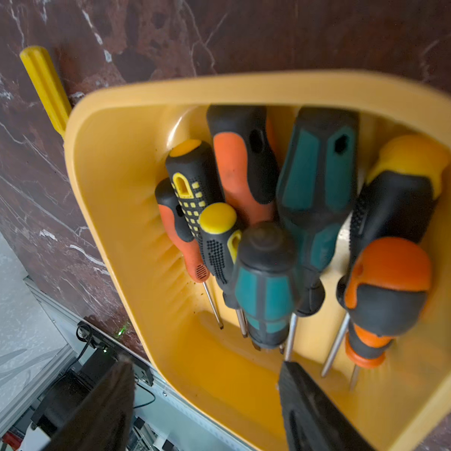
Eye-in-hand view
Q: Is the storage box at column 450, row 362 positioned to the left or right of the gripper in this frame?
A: Right.
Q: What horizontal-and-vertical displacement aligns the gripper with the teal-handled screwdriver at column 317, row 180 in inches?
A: Right by 1.7 inches, then up by 2.3 inches.
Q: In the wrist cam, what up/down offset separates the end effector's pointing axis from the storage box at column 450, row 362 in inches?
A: Up by 0.9 inches.
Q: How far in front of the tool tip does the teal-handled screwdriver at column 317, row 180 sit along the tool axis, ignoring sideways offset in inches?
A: 1.2 inches.
